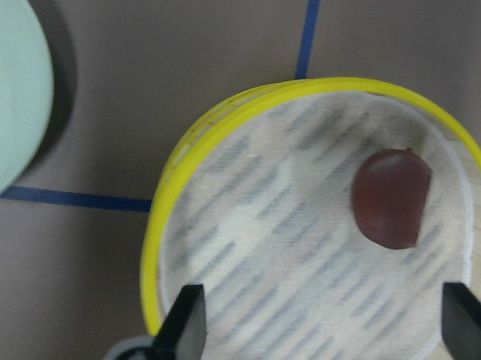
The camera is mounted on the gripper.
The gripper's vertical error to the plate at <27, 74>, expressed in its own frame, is 0.094 m up.
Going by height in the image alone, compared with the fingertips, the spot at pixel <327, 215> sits higher.
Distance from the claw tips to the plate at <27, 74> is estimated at 0.255 m.
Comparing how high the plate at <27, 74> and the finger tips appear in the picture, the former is higher.
